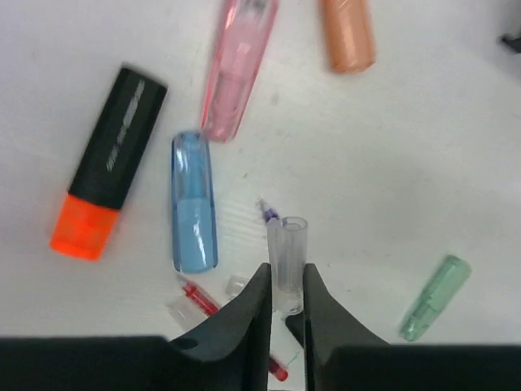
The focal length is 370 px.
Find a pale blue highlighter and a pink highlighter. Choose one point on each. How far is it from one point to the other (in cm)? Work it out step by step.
Pale blue highlighter: at (194, 228), depth ≈ 22.0 cm
Pink highlighter: at (247, 22), depth ≈ 19.6 cm
Gap across the image ≈ 11.4 cm
Depth gap = 22.0 - 19.6 = 2.4 cm
Total distance = √(gap across the image² + depth gap²) = √(11.4² + 2.4²) = 11.6 cm
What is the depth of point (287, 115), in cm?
23.3
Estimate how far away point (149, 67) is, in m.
0.20
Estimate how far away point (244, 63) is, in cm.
20.2
